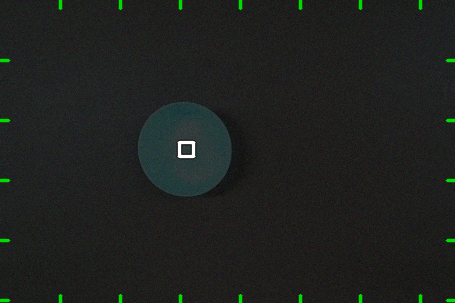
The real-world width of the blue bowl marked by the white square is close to 121 mm.
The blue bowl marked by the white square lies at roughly 560 mm from the camera.
